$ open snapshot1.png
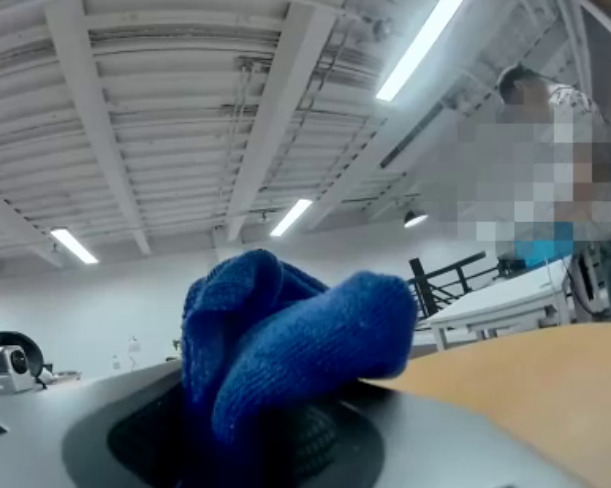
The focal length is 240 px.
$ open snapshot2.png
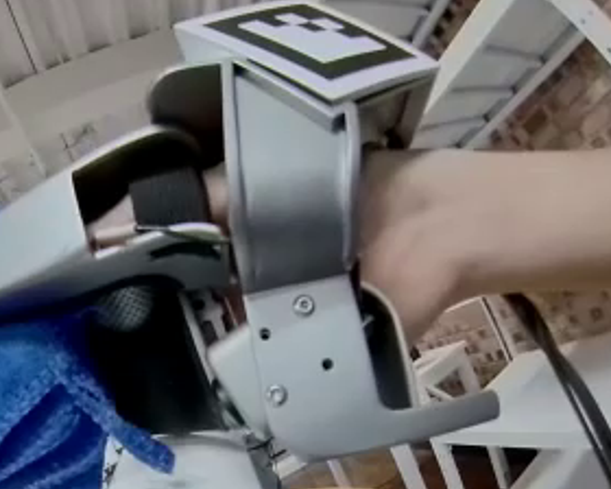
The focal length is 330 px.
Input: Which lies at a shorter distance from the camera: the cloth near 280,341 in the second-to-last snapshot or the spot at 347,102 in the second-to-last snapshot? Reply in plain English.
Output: Looking at the cloth near 280,341 in the second-to-last snapshot and the spot at 347,102 in the second-to-last snapshot, what sits nearer the lens is the cloth near 280,341 in the second-to-last snapshot.
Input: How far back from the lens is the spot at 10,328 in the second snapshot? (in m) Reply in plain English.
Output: The range from the camera to the spot at 10,328 in the second snapshot is 0.07 meters.
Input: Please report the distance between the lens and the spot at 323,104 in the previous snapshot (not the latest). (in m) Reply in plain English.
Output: Seen from the camera, the spot at 323,104 in the previous snapshot (not the latest) lies at a depth of 2.42 meters.
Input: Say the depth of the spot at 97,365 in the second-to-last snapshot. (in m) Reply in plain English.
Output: The z-distance from the camera to the spot at 97,365 in the second-to-last snapshot is 2.42 meters.
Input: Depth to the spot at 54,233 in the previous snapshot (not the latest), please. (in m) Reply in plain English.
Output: The picture puts the spot at 54,233 in the previous snapshot (not the latest) at a depth of 1.62 meters.
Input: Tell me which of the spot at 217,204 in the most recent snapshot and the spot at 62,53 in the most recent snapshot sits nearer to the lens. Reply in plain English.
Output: Depth-wise, of the spot at 217,204 in the most recent snapshot and the spot at 62,53 in the most recent snapshot, the nearer is the spot at 217,204 in the most recent snapshot.
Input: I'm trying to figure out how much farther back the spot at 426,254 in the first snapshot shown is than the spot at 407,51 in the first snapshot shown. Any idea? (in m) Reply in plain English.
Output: The camera's distance to the spot at 426,254 in the first snapshot shown is greater than its distance to the spot at 407,51 in the first snapshot shown by 3.45 meters.
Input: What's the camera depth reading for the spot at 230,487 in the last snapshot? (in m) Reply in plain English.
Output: From where the picture was taken, the spot at 230,487 in the last snapshot is about 0.07 meters away.
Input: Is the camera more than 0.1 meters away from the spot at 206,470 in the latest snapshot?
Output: no
